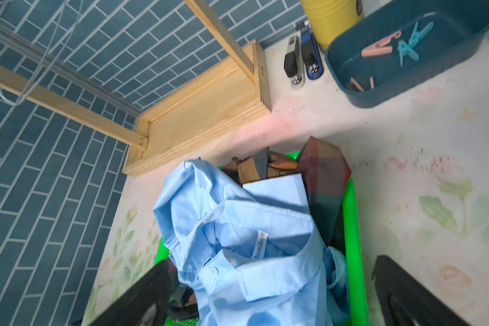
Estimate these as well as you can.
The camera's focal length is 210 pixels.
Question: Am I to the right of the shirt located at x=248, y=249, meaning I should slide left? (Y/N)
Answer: Y

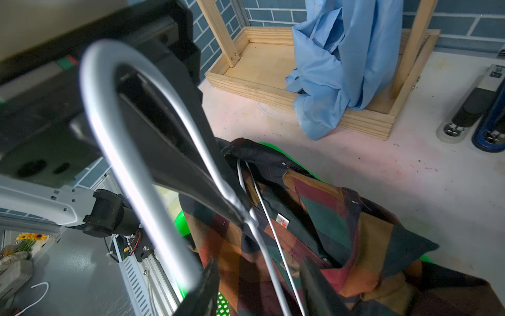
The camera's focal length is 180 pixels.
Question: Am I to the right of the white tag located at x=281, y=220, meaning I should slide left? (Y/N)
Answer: N

